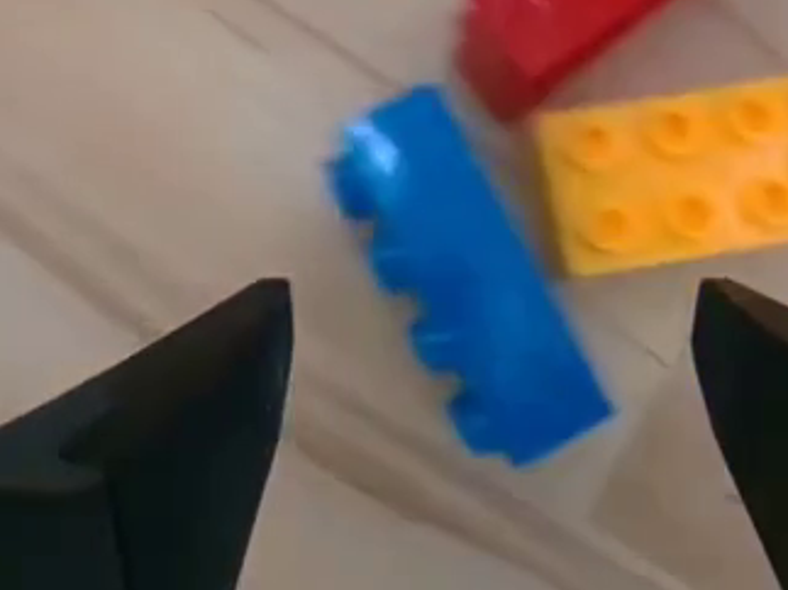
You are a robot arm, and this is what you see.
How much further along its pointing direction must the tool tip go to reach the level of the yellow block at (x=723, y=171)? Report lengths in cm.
5.0

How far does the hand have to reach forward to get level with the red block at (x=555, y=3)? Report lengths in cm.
5.8

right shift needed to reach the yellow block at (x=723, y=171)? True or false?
true

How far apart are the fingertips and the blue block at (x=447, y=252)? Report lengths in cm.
3.2

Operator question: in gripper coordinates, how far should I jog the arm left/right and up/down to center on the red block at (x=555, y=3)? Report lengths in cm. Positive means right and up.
[1.5, 3.4]

